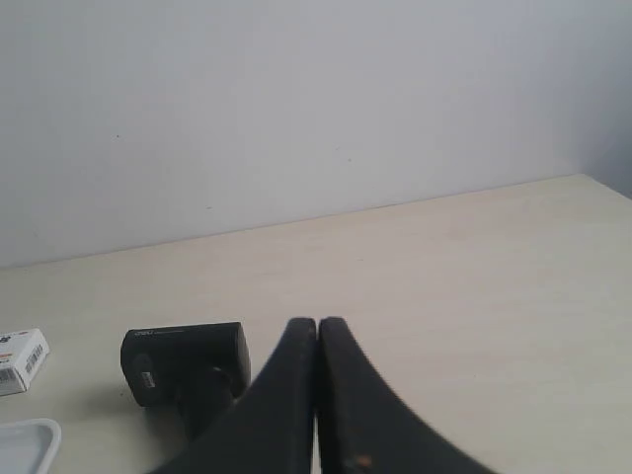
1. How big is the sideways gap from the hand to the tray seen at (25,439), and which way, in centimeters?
23.3 cm left
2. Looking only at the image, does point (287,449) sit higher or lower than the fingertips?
lower
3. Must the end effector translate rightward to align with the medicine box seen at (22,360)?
no
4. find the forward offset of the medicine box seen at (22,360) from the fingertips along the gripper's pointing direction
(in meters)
around 0.280 m
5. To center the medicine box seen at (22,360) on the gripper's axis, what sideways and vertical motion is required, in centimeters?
26.6 cm left, 21.0 cm down
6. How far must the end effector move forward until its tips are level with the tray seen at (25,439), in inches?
around 8.3 in
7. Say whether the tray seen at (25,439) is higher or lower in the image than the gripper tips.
lower
